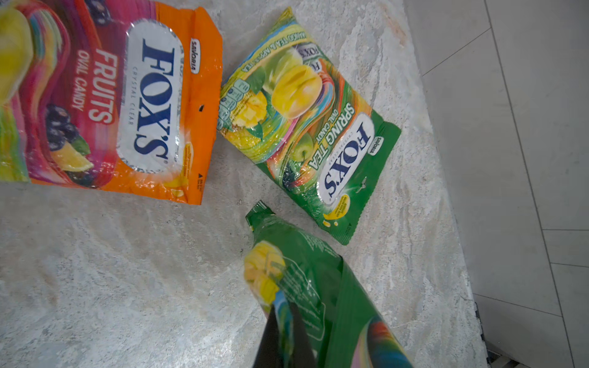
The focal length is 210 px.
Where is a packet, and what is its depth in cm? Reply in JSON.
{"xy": [295, 118], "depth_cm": 16.6}
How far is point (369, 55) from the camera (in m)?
0.24
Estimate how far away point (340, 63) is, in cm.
22.8
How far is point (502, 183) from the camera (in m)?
0.27
